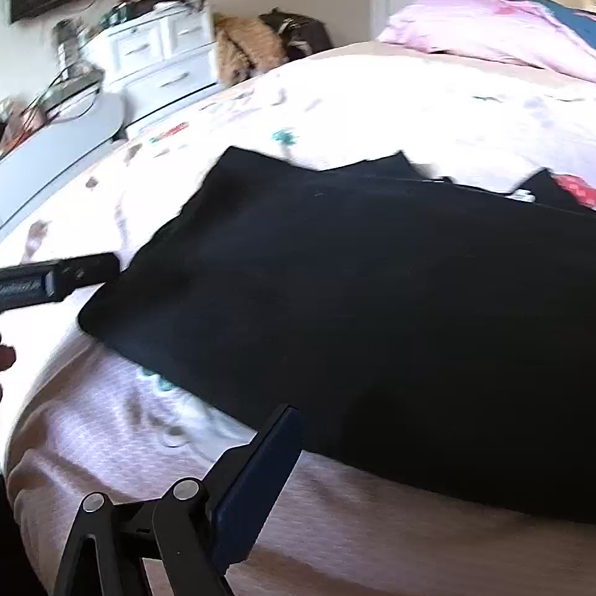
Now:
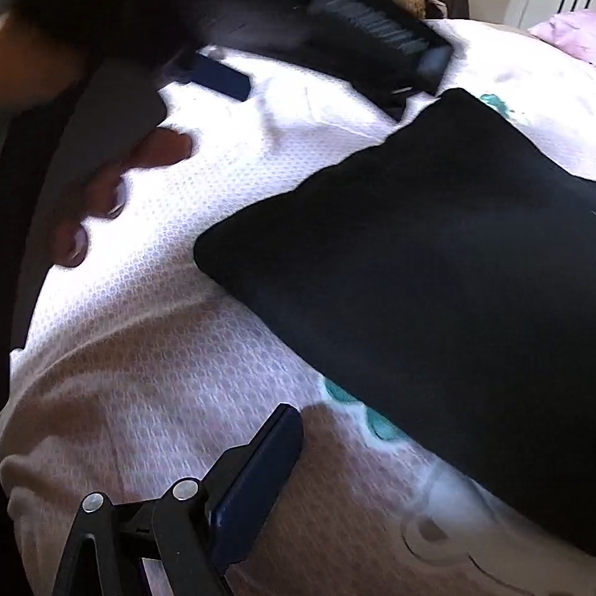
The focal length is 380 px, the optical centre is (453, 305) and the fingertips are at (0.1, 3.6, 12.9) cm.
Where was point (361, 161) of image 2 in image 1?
[161, 233]
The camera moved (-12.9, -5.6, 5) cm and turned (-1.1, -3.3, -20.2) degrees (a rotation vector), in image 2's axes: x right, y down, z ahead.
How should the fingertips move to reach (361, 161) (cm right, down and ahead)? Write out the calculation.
In image 1: (161, 233)
Lens distortion: too large to triangulate
Estimated depth ~ 18.2 cm
Right of the camera ~ -4.7 cm
Down from the camera ~ -7.4 cm
From the fingertips = (right, down, depth) - fingertips = (-4.7, -7.4, 18.2) - (0.1, 3.6, 12.9) = (-4.8, -11.0, 5.3) cm
Would closing now pinch that exact spot? no
